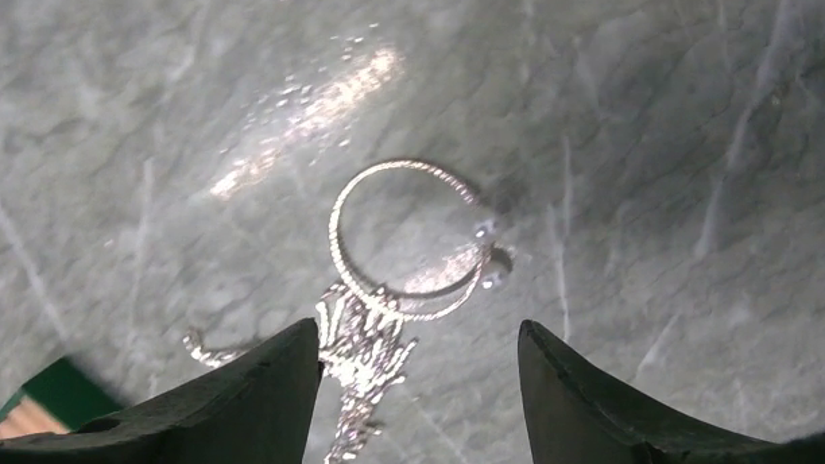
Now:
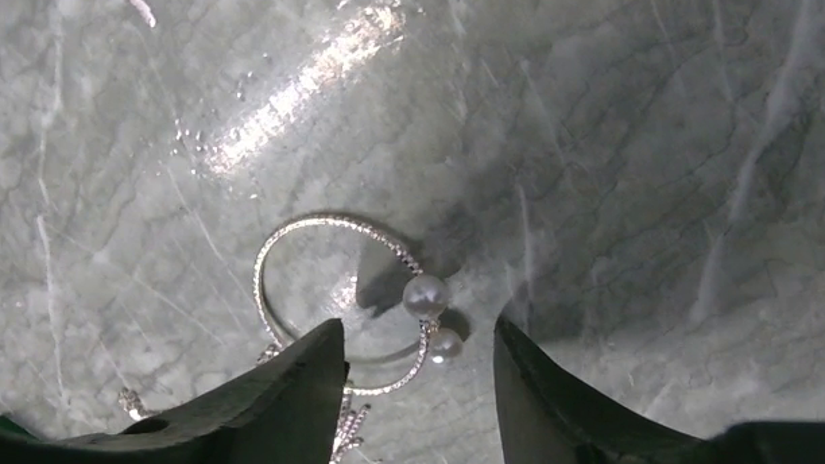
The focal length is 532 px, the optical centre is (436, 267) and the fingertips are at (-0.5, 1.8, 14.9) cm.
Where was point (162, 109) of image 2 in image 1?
[278, 67]
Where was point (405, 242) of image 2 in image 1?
[467, 184]
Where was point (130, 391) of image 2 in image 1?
[194, 330]
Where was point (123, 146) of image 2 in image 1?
[238, 98]
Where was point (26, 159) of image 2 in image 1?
[149, 108]
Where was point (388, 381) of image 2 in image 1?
[438, 314]
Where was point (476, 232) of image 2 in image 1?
[527, 176]
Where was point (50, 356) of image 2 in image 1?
[126, 295]
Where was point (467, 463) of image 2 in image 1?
[498, 396]
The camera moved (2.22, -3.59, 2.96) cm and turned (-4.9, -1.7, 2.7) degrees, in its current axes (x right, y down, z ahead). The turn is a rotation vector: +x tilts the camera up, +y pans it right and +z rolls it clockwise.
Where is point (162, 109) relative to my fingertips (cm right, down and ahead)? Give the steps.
In image 1: (278, 67)
Lens distortion: small
Corrected for the turn = (278, 67) rotated by (4.9, 1.7, -2.7) degrees = (279, 23)
Shift in x = 279 − 162 = 117 px
Pixels from centre = 279 − 436 = -157 px
Depth = (focal length × move right − pixels from centre × move ahead) / shift = (532 × 2.22 − (-157) × 2.96) / 117 = (1181.04 − (-464.72)) / 117 = 1645.76 / 117 = 14.1 cm
Right of the camera = (x − centre x) × depth / focal length = (162 − 436) × 14.1 / 532 = -7.3 cm
Down from the camera = (y − centre y) × depth / focal length = (109 − 267) × 14.1 / 532 = -4.2 cm
From the fingertips = (right, down, depth) − fingertips = (-7.3, -4.2, 14.1) − (-0.5, 1.8, 14.9) = (-6.8, -6.0, -0.8) cm
Between the fingers? no
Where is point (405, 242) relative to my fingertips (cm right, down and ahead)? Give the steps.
In image 1: (467, 184)
Lens distortion: small
Corrected for the turn = (467, 184) rotated by (4.9, 1.7, -2.7) degrees = (478, 135)
Shift in y = 135 − 242 = -107 px
Pixels from centre = 135 − 267 = -132 px
Depth = (focal length × move down − pixels from centre × move ahead) / shift = (532 × (-3.59) − (-132) × 2.96) / (-107) = (-1909.88 − (-390.72)) / (-107) = -1519.16 / (-107) = 14.2 cm
Right of the camera = (x − centre x) × depth / focal length = (405 − 436) × 14.2 / 532 = -0.8 cm
Down from the camera = (y − centre y) × depth / focal length = (242 − 267) × 14.2 / 532 = -0.7 cm
From the fingertips = (right, down, depth) − fingertips = (-0.8, -0.7, 14.2) − (-0.5, 1.8, 14.9) = (-0.3, -2.5, -0.7) cm
Between the fingers? no
